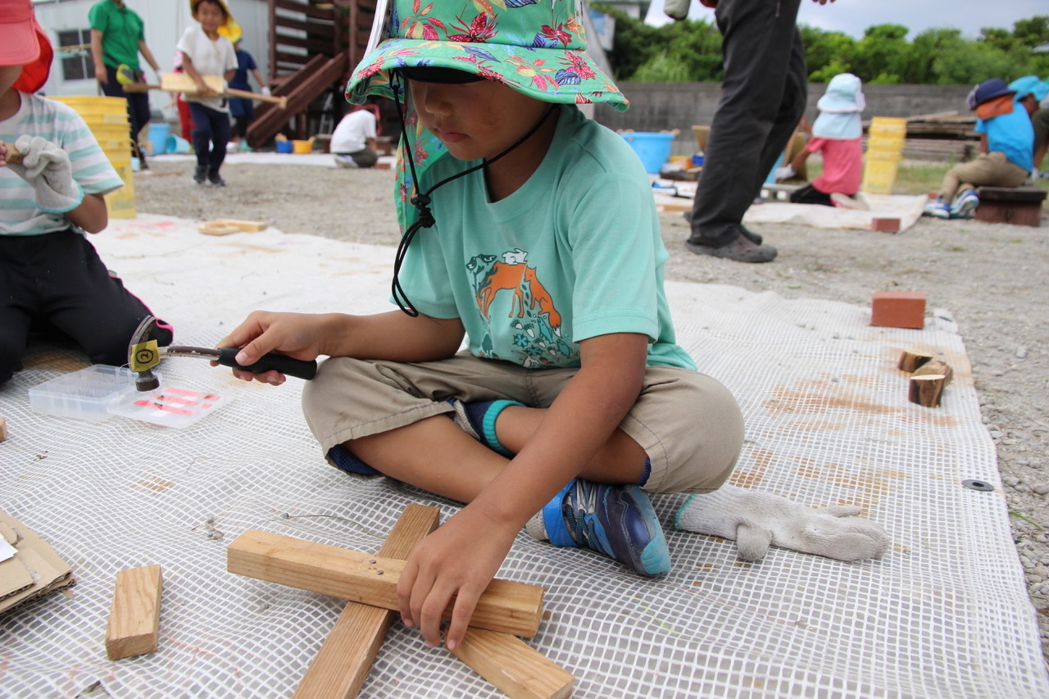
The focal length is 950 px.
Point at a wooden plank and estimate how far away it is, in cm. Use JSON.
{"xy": [371, 579], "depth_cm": 74.9}
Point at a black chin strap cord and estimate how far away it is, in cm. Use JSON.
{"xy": [426, 198], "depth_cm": 92.4}
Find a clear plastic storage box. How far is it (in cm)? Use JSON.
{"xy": [120, 398], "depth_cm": 114.0}
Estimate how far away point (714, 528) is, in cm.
88.7
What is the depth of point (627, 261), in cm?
79.9
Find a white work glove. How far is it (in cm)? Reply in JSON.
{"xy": [782, 524], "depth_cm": 88.6}
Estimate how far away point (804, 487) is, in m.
0.99
